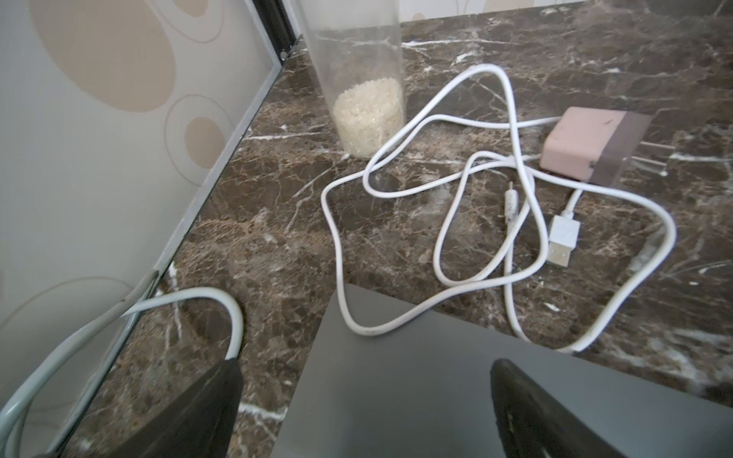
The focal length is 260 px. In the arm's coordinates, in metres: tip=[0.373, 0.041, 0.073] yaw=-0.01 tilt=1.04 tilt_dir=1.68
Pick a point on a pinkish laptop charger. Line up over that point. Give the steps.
Pinkish laptop charger: at (587, 146)
Spot straight below the gripper: (382, 381)
Offset right in the picture ≈ 0.138 m
Offset up in the picture ≈ 0.118 m
Picture right, in the arm's axes = (cos(yaw), sin(yaw)) = (cos(-0.01), sin(-0.01)) = (1.000, -0.010)
Picture up, in the arm's axes = (-sin(yaw), cos(yaw)) = (0.010, 1.000)
Move = offset right × picture right + offset up × picture up = 0.138 × (1.000, -0.010) + 0.118 × (0.010, 1.000) = (0.139, 0.117) m
New position = tip + move = (0.373, 0.041) + (0.139, 0.117) = (0.512, 0.158) m
Length of the move = √(0.139² + 0.117²) = 0.182 m
Lined up before moving (within 0.02 m)? 0.182 ≥ 0.02, so no
